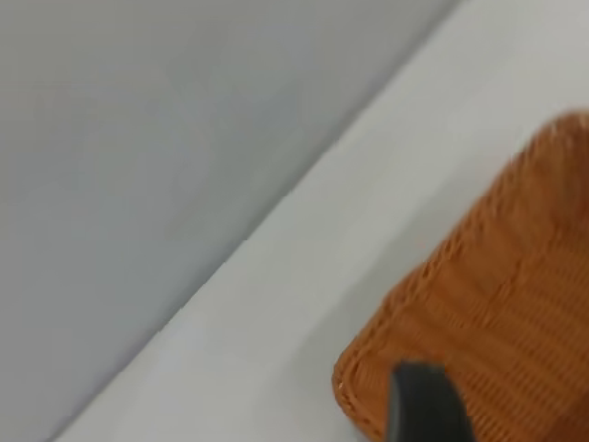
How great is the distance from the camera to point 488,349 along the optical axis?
587 mm

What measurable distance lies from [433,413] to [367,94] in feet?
2.296

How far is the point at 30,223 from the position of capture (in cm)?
60.9

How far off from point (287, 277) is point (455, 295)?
186 mm

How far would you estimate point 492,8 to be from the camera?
771 millimetres

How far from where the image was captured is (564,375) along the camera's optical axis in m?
0.561

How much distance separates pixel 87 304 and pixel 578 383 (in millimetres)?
390

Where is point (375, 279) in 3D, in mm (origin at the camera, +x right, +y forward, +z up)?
(68, 705, -49)

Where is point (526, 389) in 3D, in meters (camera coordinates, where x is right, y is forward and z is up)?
(0.153, 0.565, -0.111)

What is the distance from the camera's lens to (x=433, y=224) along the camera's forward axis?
70.4 cm

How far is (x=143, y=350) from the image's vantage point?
0.766m

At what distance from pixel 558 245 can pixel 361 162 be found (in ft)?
0.689

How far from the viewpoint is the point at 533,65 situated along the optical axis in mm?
727

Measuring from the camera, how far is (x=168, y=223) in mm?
713
